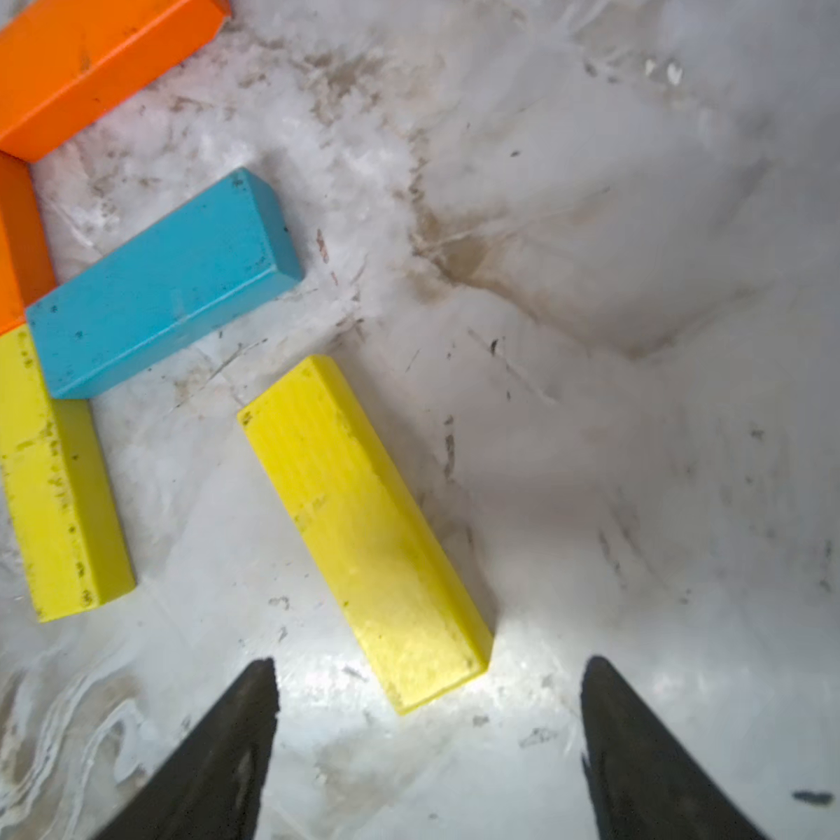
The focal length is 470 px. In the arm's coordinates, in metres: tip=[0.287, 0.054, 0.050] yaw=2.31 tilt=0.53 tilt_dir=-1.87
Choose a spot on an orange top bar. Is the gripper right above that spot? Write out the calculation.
Orange top bar: at (77, 54)
Going straight down, the gripper lands at: (460, 630)
Offset right in the image ~ -0.118 m
Offset up in the image ~ 0.151 m
Image right, in the arm's axes = (cos(yaw), sin(yaw)) = (cos(2.31), sin(2.31)) = (-0.674, 0.739)
Image up, in the arm's axes = (-sin(yaw), cos(yaw)) = (-0.739, -0.674)
Move = offset right * image right + offset up * image up = -0.118 * (-0.674, 0.739) + 0.151 * (-0.739, -0.674) = (-0.032, -0.189) m
Goal = tip + move = (0.287, 0.054) + (-0.032, -0.189) = (0.255, -0.135) m
Distance to move = sqrt((-0.032)**2 + (-0.189)**2) = 0.192 m
Lined up (within 0.02 m)? 0.192 >= 0.02, so no
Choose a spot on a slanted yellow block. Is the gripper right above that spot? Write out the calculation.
Slanted yellow block: at (408, 607)
Going straight down, the gripper lands at: (460, 630)
Offset right in the image ~ -0.014 m
Offset up in the image ~ 0.004 m
Image right, in the arm's axes = (cos(yaw), sin(yaw)) = (cos(2.31), sin(2.31)) = (-0.674, 0.739)
Image up, in the arm's axes = (-sin(yaw), cos(yaw)) = (-0.739, -0.674)
Move = offset right * image right + offset up * image up = -0.014 * (-0.674, 0.739) + 0.004 * (-0.739, -0.674) = (0.006, -0.013) m
Goal = tip + move = (0.287, 0.054) + (0.006, -0.013) = (0.293, 0.041) m
Distance to move = sqrt(0.006**2 + (-0.013)**2) = 0.014 m
Lined up (within 0.02 m)? 0.014 < 0.02, so yes
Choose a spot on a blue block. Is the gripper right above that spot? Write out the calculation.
Blue block: at (212, 260)
Going straight down, the gripper lands at: (460, 630)
Offset right in the image ~ -0.071 m
Offset up in the image ~ 0.091 m
Image right, in the arm's axes = (cos(yaw), sin(yaw)) = (cos(2.31), sin(2.31)) = (-0.674, 0.739)
Image up, in the arm's axes = (-sin(yaw), cos(yaw)) = (-0.739, -0.674)
Move = offset right * image right + offset up * image up = -0.071 * (-0.674, 0.739) + 0.091 * (-0.739, -0.674) = (-0.019, -0.114) m
Goal = tip + move = (0.287, 0.054) + (-0.019, -0.114) = (0.268, -0.060) m
Distance to move = sqrt((-0.019)**2 + (-0.114)**2) = 0.116 m
Lined up (within 0.02 m)? 0.116 >= 0.02, so no
